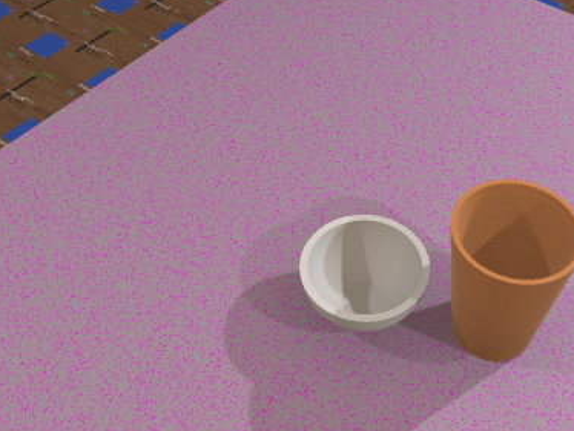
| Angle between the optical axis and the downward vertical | 40° |
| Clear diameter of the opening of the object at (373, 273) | 72 millimetres |
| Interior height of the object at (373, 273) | 39 millimetres |
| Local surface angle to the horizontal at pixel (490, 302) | 84° |
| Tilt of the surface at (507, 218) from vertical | 7° |
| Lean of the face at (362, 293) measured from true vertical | 90° |
